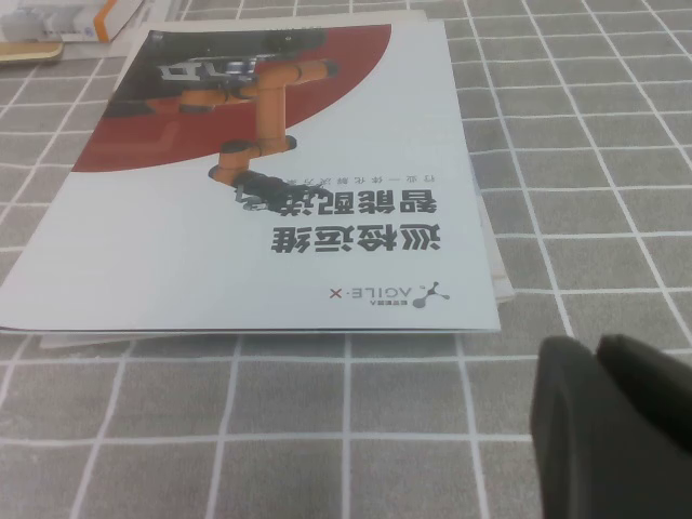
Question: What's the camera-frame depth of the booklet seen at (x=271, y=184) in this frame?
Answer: Depth: 33.2 cm.

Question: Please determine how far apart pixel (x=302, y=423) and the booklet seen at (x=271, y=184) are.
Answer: About 12.9 cm, straight-line.

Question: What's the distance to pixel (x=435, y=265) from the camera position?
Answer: I'd estimate 28.3 cm.

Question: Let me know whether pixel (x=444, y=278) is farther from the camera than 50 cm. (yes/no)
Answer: no

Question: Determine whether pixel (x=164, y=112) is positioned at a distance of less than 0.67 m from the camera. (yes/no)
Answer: yes

